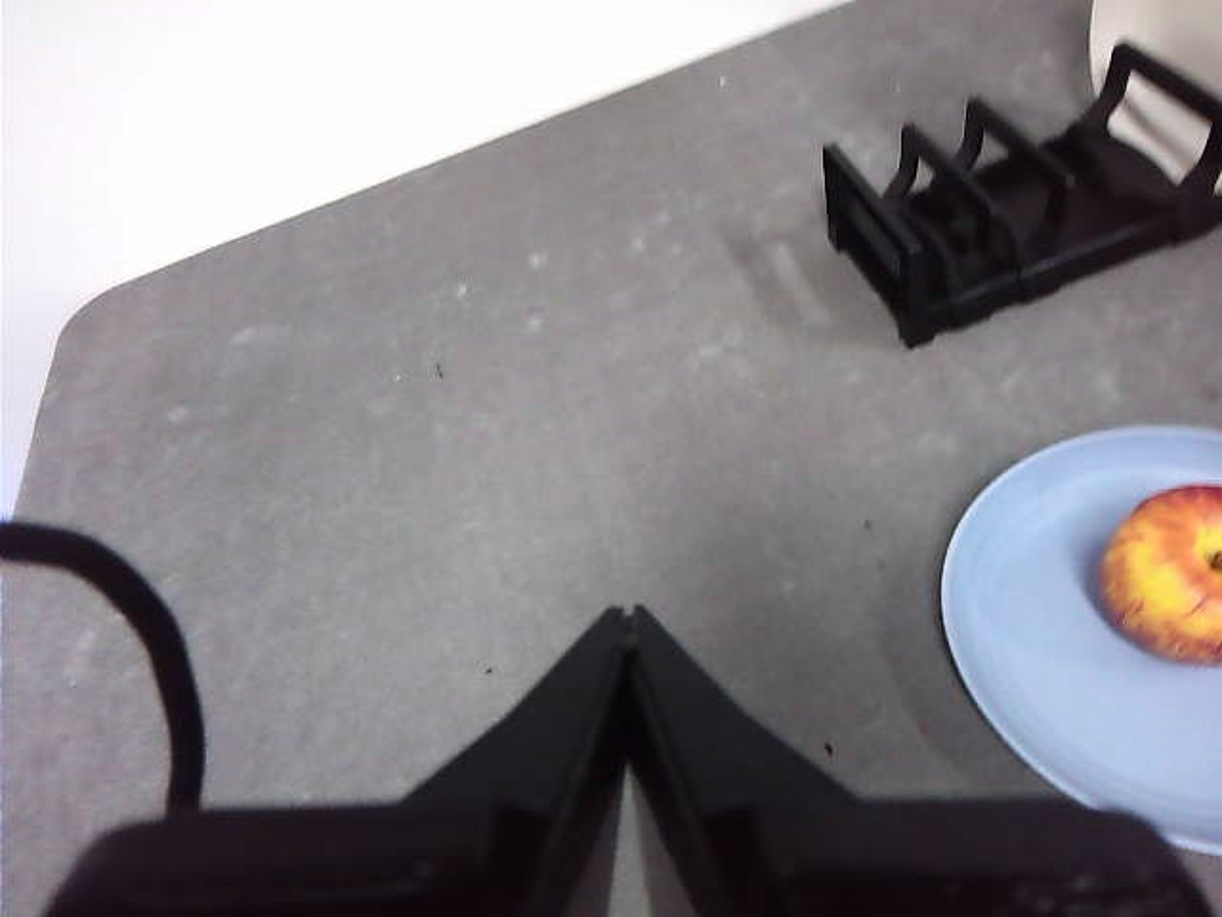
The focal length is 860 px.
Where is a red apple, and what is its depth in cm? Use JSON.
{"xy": [1165, 572], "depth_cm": 35.4}
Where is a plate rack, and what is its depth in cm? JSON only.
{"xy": [993, 213], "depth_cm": 47.7}
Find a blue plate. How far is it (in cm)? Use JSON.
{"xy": [1041, 631], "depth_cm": 40.1}
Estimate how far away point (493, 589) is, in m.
0.502
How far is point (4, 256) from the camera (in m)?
0.771
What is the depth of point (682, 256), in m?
0.632
